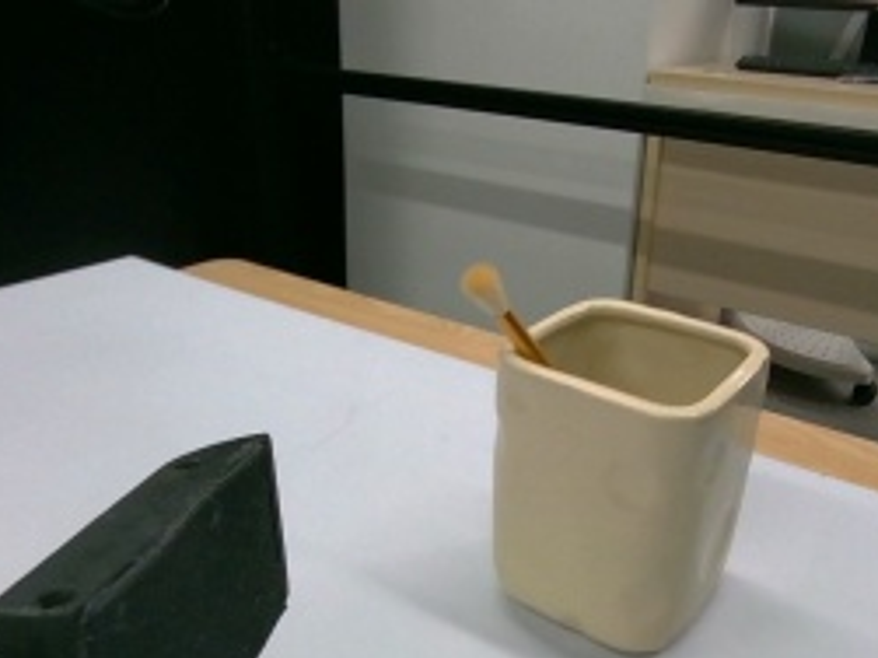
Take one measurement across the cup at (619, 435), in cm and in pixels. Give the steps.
Physical size ≈ 12.7 cm
Edge pixels: (580, 630), (646, 307)
Size in the image = √((646 − 580)² + (630 − 307)²) = 330 px
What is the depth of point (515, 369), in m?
0.25
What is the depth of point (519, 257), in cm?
169.8
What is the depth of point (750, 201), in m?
1.40
